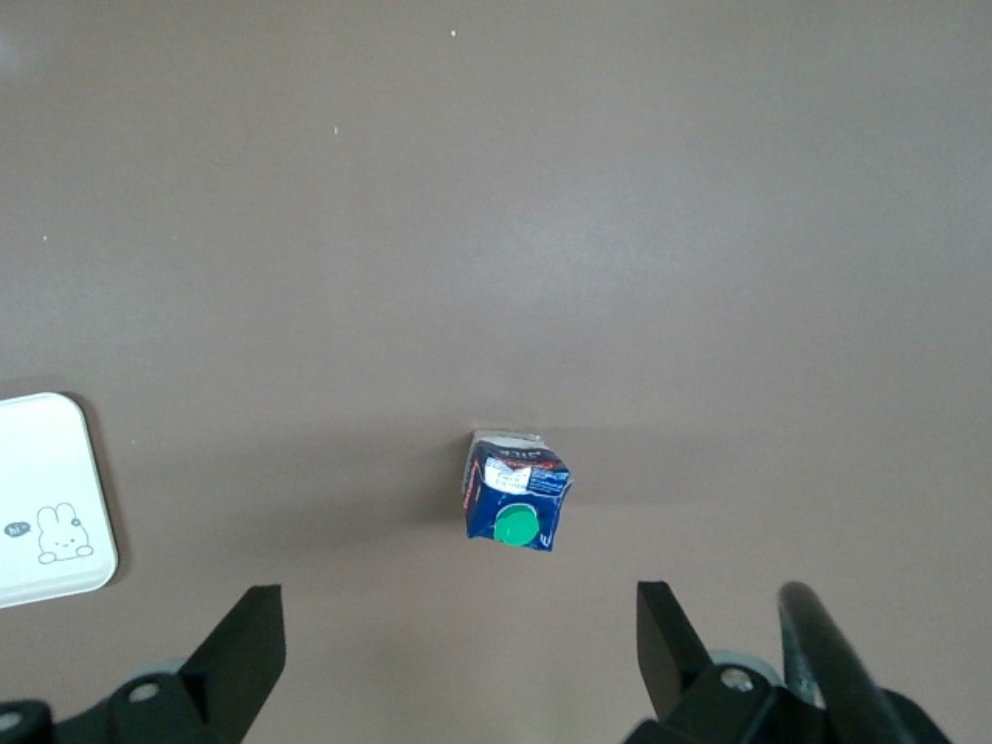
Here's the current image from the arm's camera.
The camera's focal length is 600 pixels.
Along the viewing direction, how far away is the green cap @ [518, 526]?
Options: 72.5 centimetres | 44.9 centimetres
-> 44.9 centimetres
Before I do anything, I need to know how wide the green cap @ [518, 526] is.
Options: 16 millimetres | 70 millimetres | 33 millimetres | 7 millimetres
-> 33 millimetres
